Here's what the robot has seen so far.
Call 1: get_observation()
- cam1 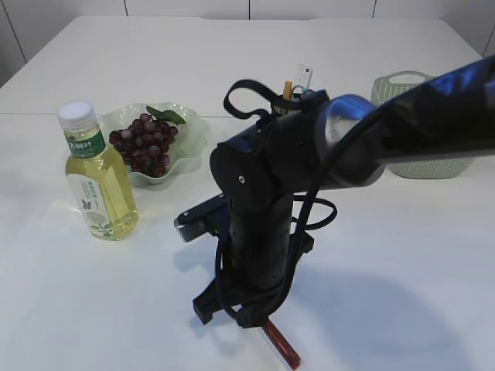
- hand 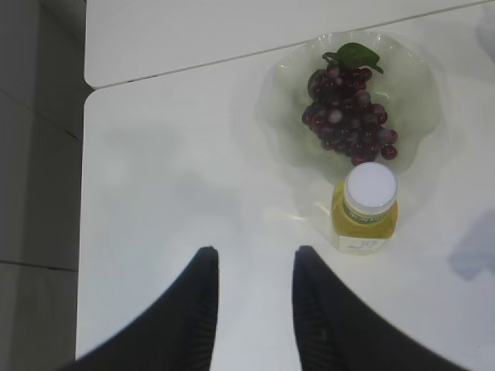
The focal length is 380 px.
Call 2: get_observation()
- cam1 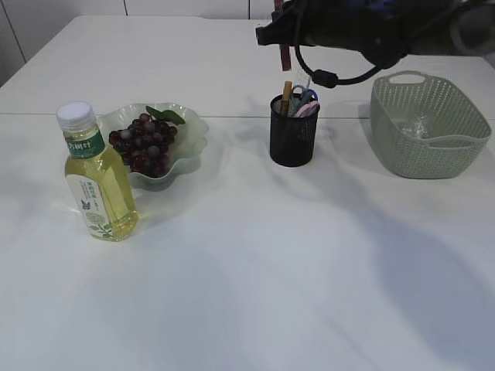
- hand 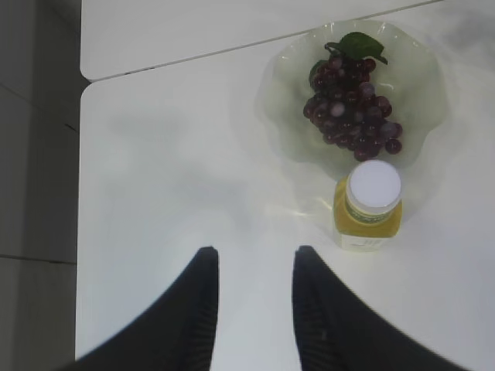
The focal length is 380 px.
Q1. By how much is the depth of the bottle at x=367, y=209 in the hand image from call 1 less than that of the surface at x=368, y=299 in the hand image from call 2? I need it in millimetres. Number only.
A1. 150

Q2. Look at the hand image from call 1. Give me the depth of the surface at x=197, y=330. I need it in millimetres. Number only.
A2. 85

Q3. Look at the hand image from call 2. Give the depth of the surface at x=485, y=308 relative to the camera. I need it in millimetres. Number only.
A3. 425

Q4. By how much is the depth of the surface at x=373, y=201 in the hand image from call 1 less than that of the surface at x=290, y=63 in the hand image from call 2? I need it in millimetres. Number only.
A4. 223

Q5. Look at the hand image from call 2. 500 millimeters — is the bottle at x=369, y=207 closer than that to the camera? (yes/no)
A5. Yes

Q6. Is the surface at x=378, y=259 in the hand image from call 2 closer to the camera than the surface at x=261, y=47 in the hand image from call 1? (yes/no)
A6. Yes

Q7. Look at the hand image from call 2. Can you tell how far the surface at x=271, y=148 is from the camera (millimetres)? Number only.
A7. 536

